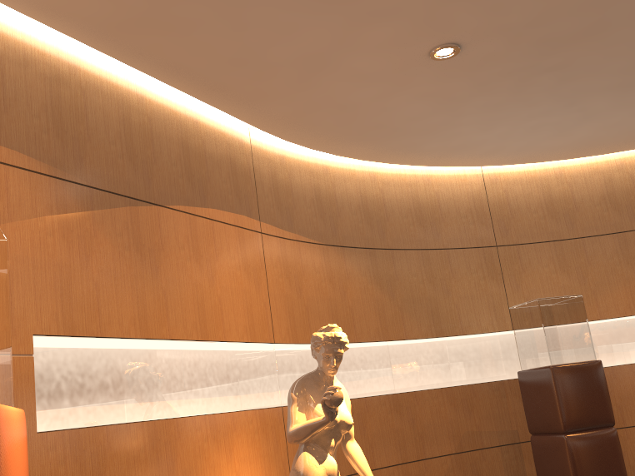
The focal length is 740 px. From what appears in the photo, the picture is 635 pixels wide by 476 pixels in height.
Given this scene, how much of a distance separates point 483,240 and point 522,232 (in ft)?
1.30

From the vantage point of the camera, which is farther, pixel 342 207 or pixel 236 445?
pixel 342 207

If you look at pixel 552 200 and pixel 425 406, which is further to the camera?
pixel 552 200

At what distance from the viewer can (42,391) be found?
308 cm

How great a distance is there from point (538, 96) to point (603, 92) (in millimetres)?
501

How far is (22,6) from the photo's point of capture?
3.28 metres

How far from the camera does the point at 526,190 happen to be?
22.1ft

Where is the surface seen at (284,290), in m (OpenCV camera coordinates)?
(-0.23, 0.36, 5.05)

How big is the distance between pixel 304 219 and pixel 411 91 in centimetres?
126

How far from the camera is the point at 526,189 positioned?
6757 millimetres

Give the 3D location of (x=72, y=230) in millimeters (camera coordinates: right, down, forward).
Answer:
(-1149, -37, 3442)

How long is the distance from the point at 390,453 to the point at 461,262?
1794 millimetres

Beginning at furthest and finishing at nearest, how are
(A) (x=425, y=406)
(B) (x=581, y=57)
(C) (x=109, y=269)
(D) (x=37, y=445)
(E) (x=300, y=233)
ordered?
(A) (x=425, y=406), (E) (x=300, y=233), (B) (x=581, y=57), (C) (x=109, y=269), (D) (x=37, y=445)

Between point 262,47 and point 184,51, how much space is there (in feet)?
1.37

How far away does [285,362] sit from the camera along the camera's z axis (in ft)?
15.9

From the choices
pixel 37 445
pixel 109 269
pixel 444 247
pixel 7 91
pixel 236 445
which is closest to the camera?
pixel 37 445

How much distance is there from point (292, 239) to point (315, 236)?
28cm

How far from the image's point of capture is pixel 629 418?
6326 mm

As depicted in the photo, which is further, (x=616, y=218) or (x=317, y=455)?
(x=616, y=218)

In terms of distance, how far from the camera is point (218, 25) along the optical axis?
3673 mm

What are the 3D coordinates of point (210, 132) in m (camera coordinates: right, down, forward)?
(-0.68, -0.67, 4.68)

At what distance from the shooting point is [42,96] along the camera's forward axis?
3462 millimetres

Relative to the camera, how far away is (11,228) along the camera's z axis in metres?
3.13
